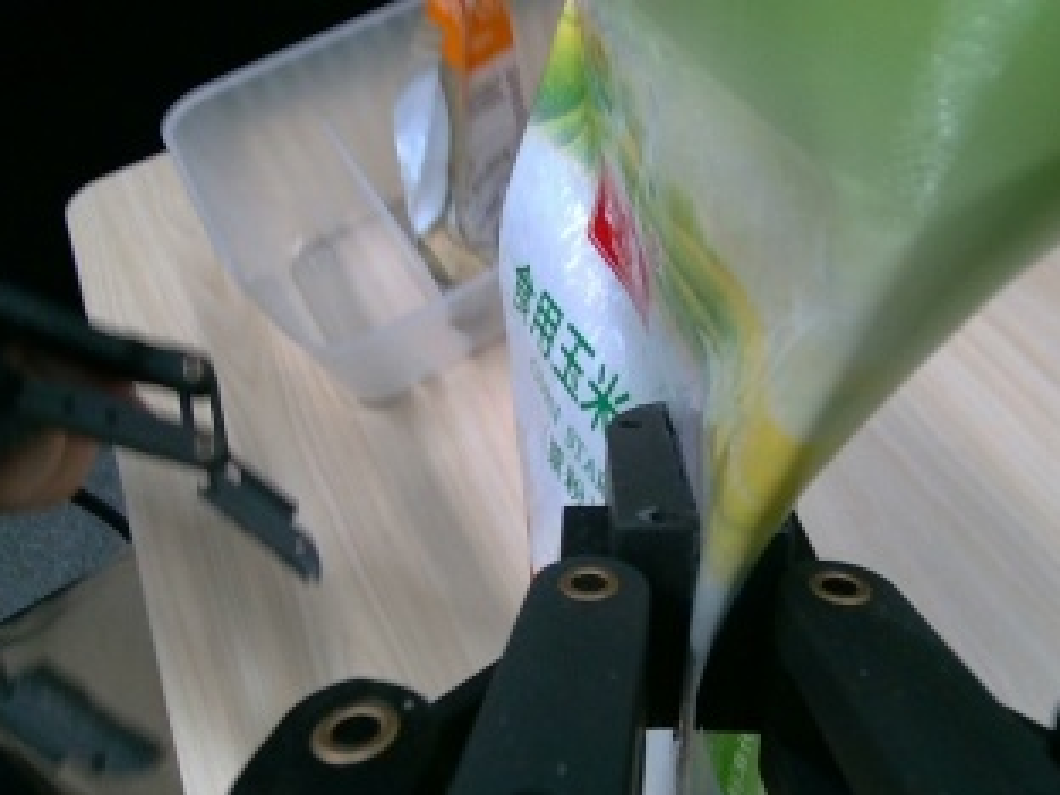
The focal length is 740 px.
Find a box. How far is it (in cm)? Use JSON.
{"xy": [276, 134], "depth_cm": 35.6}
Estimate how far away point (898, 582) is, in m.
0.269
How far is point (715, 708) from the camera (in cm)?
8.1
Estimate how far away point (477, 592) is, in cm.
28.7
